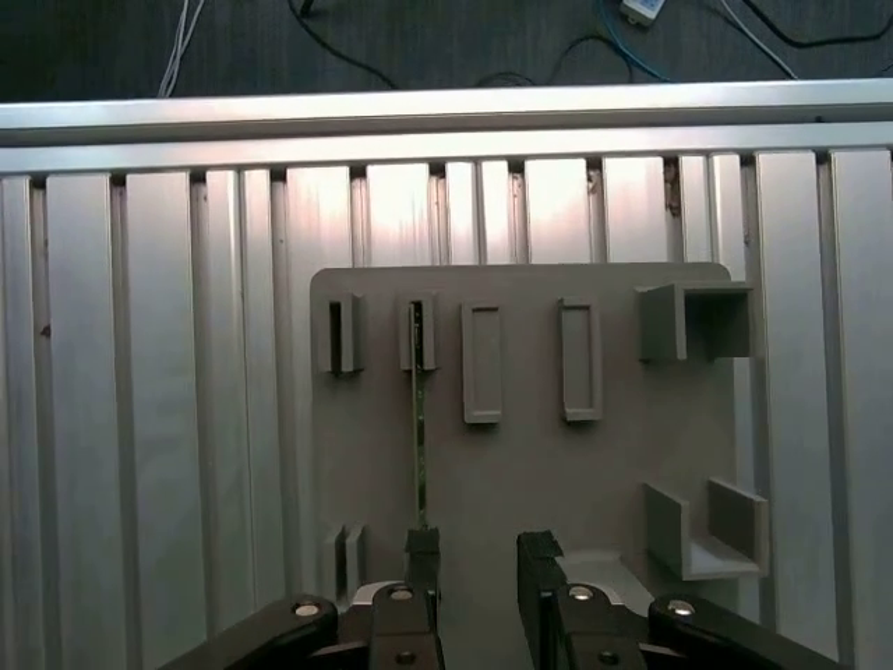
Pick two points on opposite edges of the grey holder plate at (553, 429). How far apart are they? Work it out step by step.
True size ≈ 20.4 cm
Opposite edges: (317, 471), (734, 460)
Size in pixels = √((734 - 317)² + (471 - 460)²) = 417 px
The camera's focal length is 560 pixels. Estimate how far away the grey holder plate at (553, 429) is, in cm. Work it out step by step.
Distance from the camera = focal length · true size / size in pixels = 560 · 20.4 / 417 = 27.4 cm
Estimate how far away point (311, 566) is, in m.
0.27
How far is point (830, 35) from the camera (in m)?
1.14
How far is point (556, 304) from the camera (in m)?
0.27
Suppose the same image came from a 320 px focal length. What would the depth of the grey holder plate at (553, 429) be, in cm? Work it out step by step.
Distance from the camera = focal length · true size / size in pixels = 320 · 20.4 / 417 = 15.7 cm
